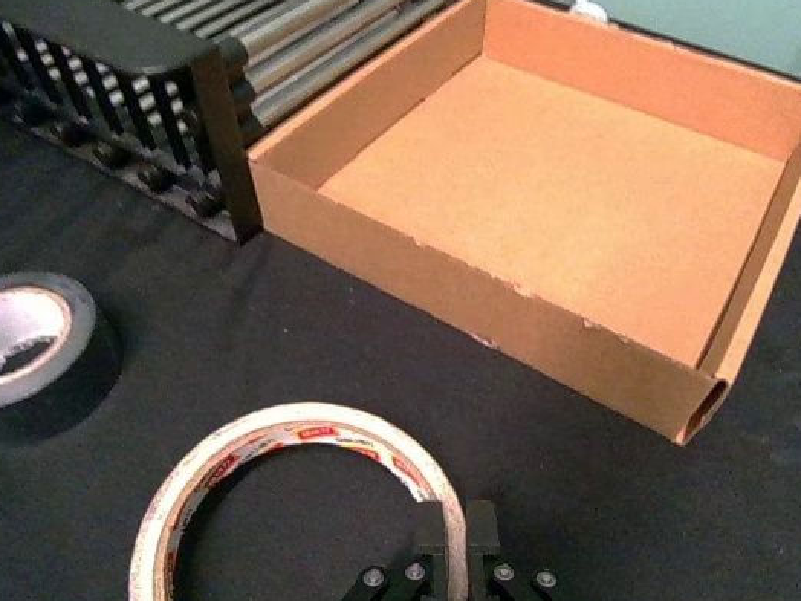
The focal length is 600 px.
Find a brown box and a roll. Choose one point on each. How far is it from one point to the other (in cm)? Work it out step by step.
Brown box: at (573, 187), depth ≈ 29.8 cm
Roll: at (6, 355), depth ≈ 22.5 cm
Difference in the image plane ≈ 24.4 cm
Depth difference = 29.8 - 22.5 = 7.3 cm
Straight-line distance = √(difference in the image plane² + depth difference²) = √(24.4² + 7.3²) = 25.5 cm
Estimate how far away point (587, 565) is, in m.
0.18
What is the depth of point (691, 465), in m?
0.21
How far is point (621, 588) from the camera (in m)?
0.18
